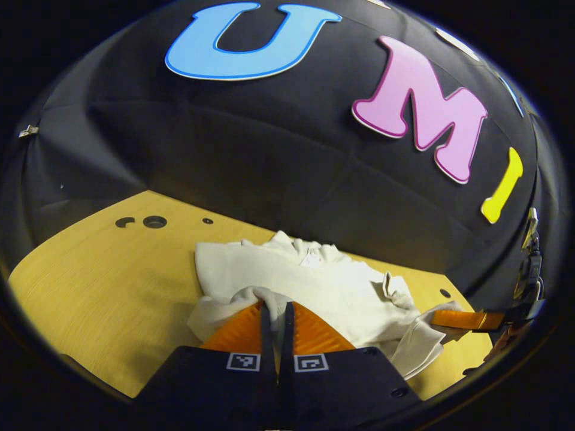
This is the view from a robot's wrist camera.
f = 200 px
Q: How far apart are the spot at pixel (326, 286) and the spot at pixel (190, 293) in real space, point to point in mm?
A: 210
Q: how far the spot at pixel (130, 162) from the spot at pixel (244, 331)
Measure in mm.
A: 563
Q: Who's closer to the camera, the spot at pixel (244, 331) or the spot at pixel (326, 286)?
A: spot at pixel (244, 331)
